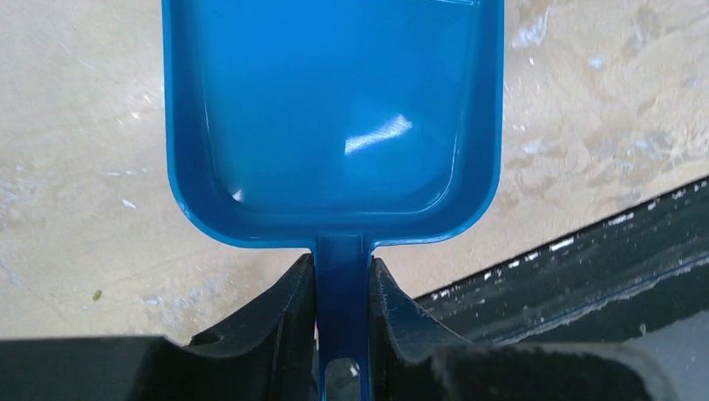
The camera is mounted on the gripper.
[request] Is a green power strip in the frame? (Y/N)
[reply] N.
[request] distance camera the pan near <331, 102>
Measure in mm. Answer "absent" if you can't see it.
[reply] 146 millimeters.
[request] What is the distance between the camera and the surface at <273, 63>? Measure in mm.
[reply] 143 millimeters.
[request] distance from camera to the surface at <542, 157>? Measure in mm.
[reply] 241 millimeters.
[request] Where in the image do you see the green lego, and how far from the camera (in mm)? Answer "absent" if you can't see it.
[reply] absent
